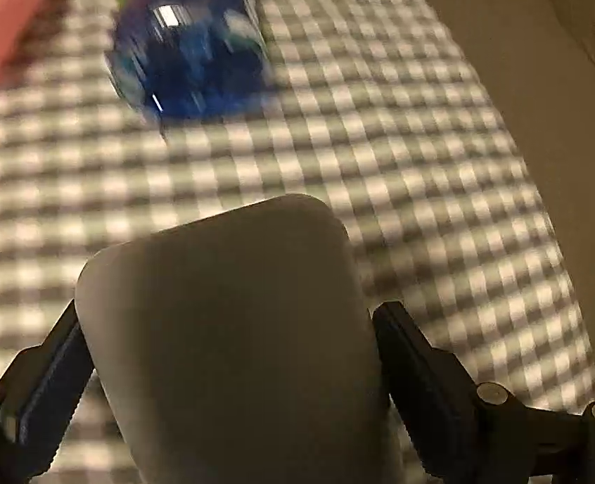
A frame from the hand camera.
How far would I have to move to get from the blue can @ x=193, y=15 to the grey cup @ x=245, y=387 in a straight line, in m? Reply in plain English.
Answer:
The blue can @ x=193, y=15 and the grey cup @ x=245, y=387 sit about 0.128 m from each other.
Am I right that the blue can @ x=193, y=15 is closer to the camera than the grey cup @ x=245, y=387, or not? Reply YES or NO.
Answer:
NO.
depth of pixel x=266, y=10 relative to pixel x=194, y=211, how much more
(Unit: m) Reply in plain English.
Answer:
From the camera, pixel x=266, y=10 is more distant than pixel x=194, y=211 by 0.056 m.
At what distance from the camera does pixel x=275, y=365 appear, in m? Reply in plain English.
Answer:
The camera sees pixel x=275, y=365 at a depth of 0.087 m.
